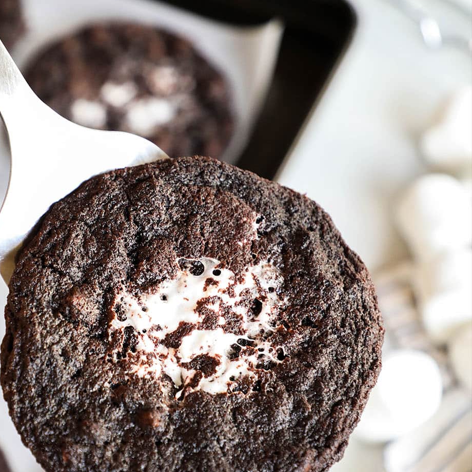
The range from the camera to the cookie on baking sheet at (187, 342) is 11.1 in.
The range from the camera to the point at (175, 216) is 11.4 in.
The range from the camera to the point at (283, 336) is 11.2 in.
